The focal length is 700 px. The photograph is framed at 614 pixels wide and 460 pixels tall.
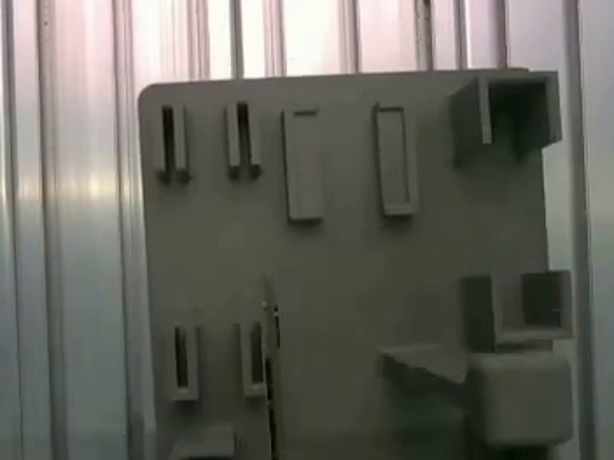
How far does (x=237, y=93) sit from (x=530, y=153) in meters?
0.152

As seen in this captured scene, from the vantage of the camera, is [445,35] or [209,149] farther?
[445,35]

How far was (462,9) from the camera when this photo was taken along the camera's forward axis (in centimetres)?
38.8

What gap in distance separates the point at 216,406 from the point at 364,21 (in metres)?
0.215

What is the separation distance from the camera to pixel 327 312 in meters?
0.354

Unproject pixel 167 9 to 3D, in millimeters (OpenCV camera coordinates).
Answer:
(-74, -115, 369)

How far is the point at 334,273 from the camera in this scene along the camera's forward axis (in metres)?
0.356

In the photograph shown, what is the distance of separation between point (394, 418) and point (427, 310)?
58mm

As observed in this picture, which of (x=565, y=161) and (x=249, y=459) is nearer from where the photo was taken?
(x=249, y=459)

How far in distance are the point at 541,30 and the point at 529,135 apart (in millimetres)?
68

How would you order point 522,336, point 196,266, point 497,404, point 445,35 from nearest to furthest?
1. point 497,404
2. point 522,336
3. point 196,266
4. point 445,35

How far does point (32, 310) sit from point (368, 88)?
0.207 meters

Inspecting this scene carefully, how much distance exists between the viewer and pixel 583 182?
1.266 ft

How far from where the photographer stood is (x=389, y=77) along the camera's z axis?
1.218 feet

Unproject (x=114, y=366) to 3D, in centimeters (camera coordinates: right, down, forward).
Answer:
(-9.9, 7.0, 34.6)

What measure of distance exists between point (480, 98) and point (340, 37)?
86mm

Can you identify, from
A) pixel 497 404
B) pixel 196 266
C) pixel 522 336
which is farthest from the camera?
pixel 196 266

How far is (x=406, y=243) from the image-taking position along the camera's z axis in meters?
0.362

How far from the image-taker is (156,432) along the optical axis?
0.339 metres

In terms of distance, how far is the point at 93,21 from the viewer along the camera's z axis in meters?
0.364

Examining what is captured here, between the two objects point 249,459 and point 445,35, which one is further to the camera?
point 445,35

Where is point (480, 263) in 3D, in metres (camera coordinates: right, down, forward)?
(0.088, 0.018, 0.366)

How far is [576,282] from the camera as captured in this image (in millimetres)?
380
